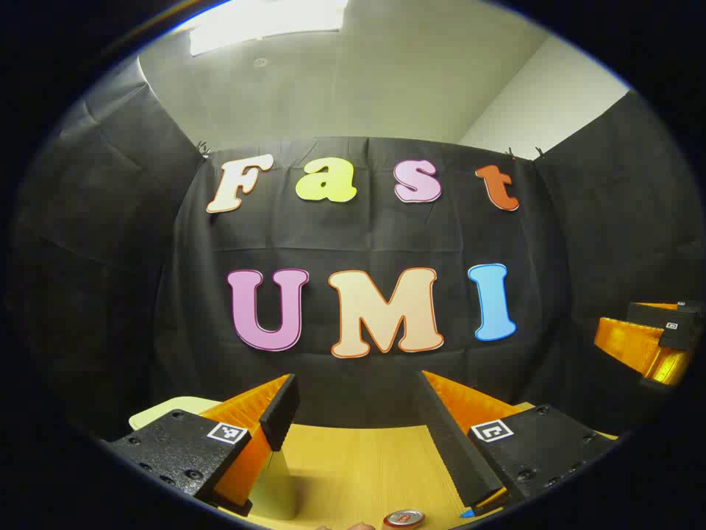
Q: What's the spatial distance between the surface at 273,403 and the surface at 281,323? I need it in millimeters.
A: 614
Q: distance from the surface at 445,235 to the surface at 202,238? I need it in millimeters.
A: 889
Q: What's the distance to the surface at 231,152 from the camera position? I need it in millimeters.
A: 892
Q: How far would I have to move to get from the surface at 332,309 to the surface at 231,152 in a straight line? I need it in millimeters.
A: 945
Q: I'd like the distance from the camera to the surface at 332,309. I need it in millimeters.
A: 687
Q: Depth reading at the surface at 445,235? I need it in millimeters.
A: 744
Q: Tell me how far into the scene the surface at 202,238 sits, measured from the camera. I need it in millimeters.
A: 766
Q: What distance is the surface at 412,331 from the camera at? I need it in millimeters.
A: 662
